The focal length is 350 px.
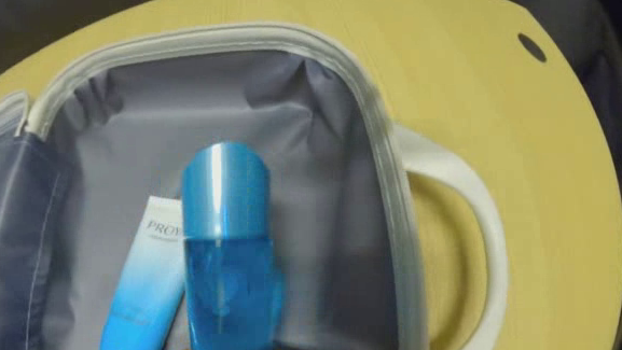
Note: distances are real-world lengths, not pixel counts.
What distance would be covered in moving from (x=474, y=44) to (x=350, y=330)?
1.136 ft

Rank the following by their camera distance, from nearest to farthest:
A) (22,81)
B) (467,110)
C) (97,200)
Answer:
(97,200) < (467,110) < (22,81)

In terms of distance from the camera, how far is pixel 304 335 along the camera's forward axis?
6.71 inches

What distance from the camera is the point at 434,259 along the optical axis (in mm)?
210

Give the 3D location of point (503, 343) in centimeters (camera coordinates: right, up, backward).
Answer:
(14.6, -12.5, -18.2)

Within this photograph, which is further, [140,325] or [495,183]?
[495,183]

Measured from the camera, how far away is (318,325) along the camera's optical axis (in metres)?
0.17

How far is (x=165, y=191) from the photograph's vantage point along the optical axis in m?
0.22

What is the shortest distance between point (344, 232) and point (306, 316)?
2.30 inches

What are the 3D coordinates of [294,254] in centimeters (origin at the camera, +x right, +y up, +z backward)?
(-0.9, -5.4, -19.7)

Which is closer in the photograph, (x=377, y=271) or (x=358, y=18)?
(x=377, y=271)

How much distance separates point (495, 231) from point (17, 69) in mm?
627

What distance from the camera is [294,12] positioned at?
1.155ft

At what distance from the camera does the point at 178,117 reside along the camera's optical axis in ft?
0.81

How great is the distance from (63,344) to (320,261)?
192 mm

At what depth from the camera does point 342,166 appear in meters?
0.20

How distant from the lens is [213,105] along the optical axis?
0.807ft
